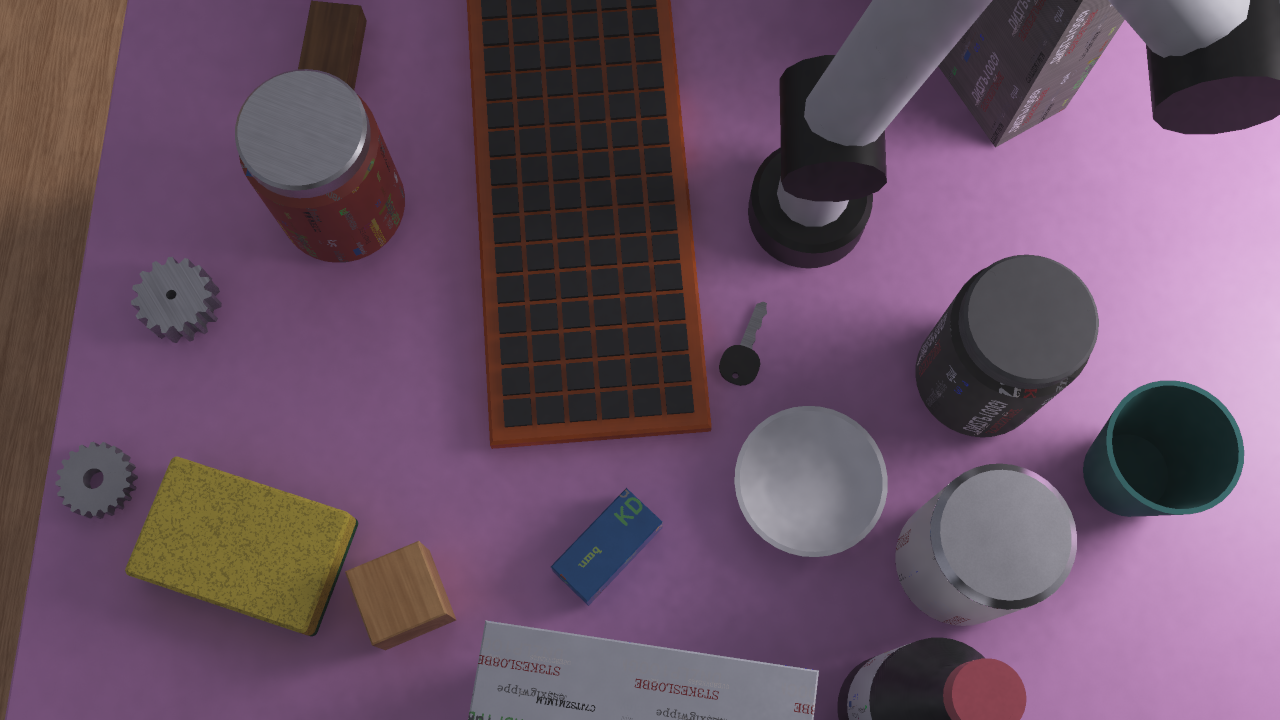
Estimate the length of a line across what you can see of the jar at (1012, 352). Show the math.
True size ≈ 7.3 cm
Opposite edges: (956, 296), (1055, 395)
Size in pixels = sqrt((1055 - 956)^2 + (395 - 296)^2) = 140 px
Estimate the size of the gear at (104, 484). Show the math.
True size ≈ 4.6 cm
Opposite edges: (62, 463), (131, 497)
Size in pixels = sqrt((131 - 62)^2 + (497 - 463)^2) = 77 px
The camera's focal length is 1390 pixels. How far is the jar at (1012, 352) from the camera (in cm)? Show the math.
Depth = focal length * true size / size in pixels = 1390 * 7.3 / 140 = 72.5 cm
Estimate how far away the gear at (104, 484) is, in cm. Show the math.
Depth = focal length * true size / size in pixels = 1390 * 4.6 / 77 = 83.0 cm
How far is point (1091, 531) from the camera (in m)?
0.81
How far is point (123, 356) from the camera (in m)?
0.84
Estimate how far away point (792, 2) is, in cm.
90.1
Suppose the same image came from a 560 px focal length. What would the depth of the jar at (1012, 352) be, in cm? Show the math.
Depth = focal length * true size / size in pixels = 560 * 7.3 / 140 = 29.2 cm
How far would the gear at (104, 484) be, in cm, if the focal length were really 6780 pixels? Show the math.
Depth = focal length * true size / size in pixels = 6780 * 4.6 / 77 = 405.0 cm
